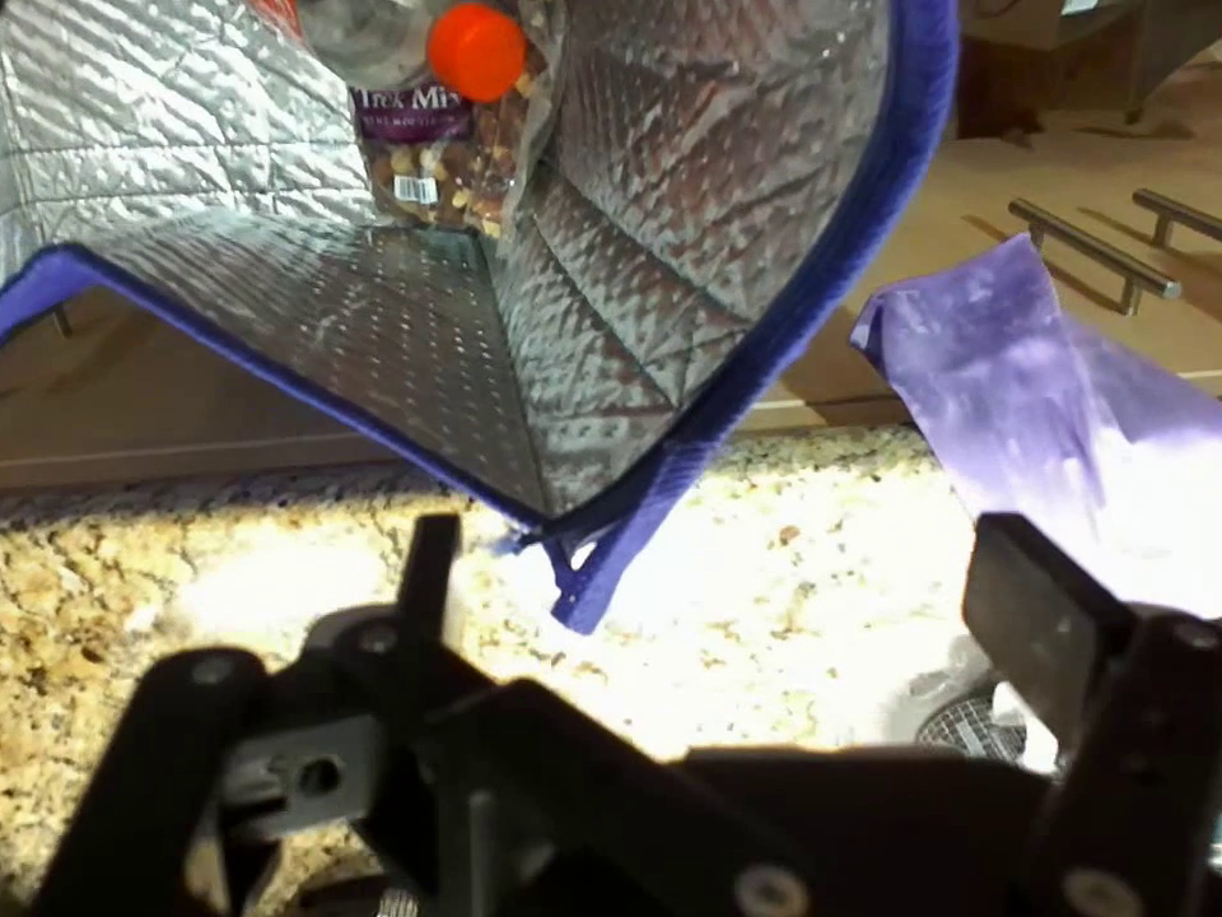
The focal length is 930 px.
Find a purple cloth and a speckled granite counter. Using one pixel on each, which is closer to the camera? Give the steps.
Purple cloth: pixel (1025, 371), depth ≈ 37.9 cm
Speckled granite counter: pixel (745, 664), depth ≈ 43.4 cm
Compare the depths: 37.9 < 43.4
Closer to the camera: purple cloth
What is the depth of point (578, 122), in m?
0.424
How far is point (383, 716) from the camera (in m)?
0.104
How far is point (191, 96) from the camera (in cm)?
50.4
